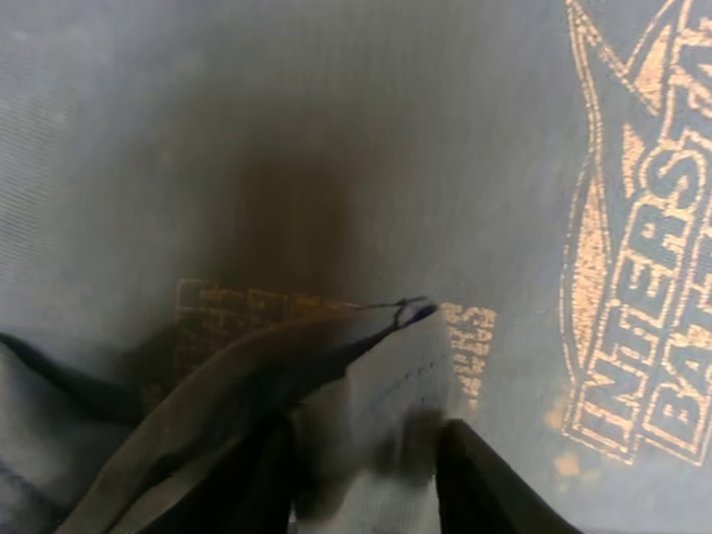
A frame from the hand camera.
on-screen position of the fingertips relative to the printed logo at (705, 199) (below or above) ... below
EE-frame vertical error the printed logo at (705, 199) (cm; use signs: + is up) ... 4.2
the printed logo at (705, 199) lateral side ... right
